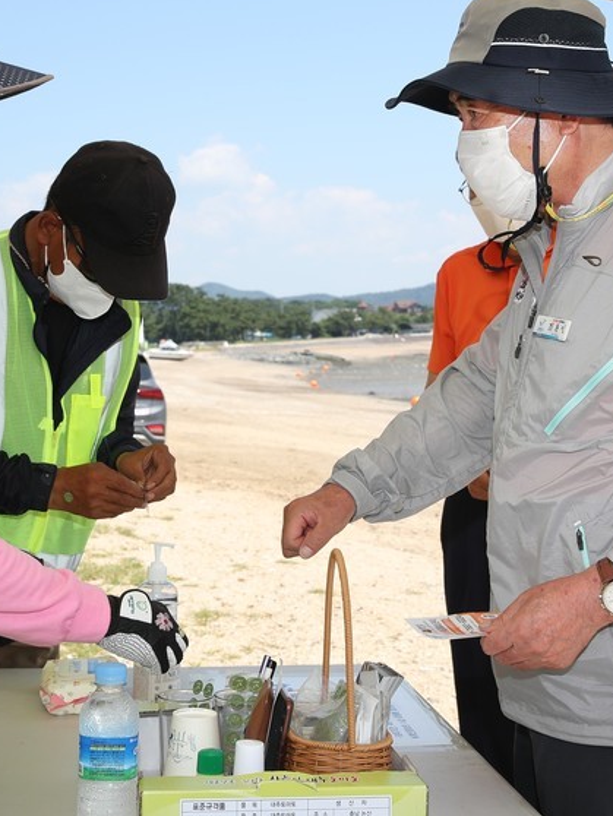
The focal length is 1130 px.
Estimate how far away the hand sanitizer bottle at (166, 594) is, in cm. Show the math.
Edges: (158, 541), (151, 703)
Real span ≈ 33.8 cm
Span in pixels = √((158 - 151)² + (703 - 541)²) = 162 px
Depth = focal length · real span / span in pixels = 1130 · 33.8 / 162 = 235.8 cm
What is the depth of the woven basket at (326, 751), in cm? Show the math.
Edges: (338, 548), (323, 774)
Real span ≈ 34.7 cm
Span in pixels = √((338 - 323)² + (774 - 548)²) = 226 px
Depth = focal length · real span / span in pixels = 1130 · 34.7 / 226 = 173.5 cm
